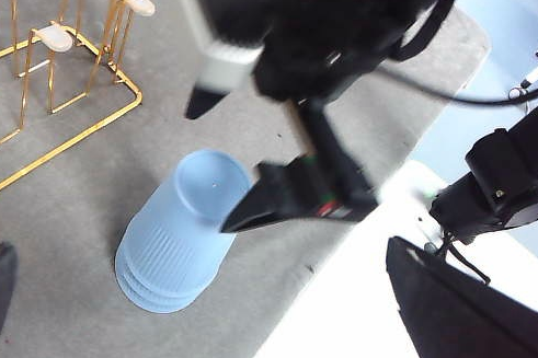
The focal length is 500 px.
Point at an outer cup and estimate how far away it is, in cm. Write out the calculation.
Pixel: (174, 247)
Opposite edges: (142, 210), (226, 252)
Size in pixels = √((226 - 142)² + (252 - 210)²) = 94 px
Physical size ≈ 7.2 cm
Distance from the camera = focal length × physical size / size in pixels = 500 × 7.2 / 94 = 38.3 cm
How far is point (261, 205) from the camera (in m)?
0.28
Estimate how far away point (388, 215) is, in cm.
57.1
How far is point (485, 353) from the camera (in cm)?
8.5
